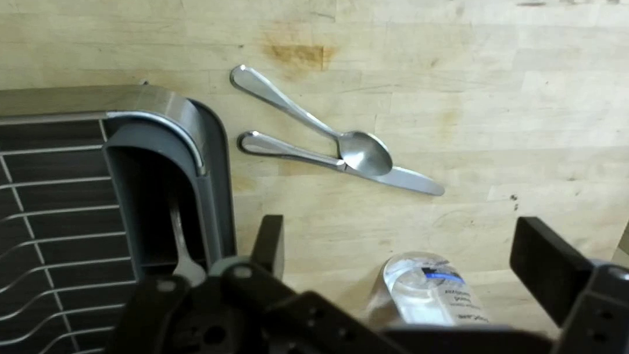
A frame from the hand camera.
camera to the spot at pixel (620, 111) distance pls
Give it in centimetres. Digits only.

50.2

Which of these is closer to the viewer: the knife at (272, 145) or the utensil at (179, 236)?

utensil

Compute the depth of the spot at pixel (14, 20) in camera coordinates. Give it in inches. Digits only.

14.2

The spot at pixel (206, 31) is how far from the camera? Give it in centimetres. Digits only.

38.9

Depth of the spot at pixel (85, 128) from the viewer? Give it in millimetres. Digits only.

369

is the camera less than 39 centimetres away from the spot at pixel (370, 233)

No

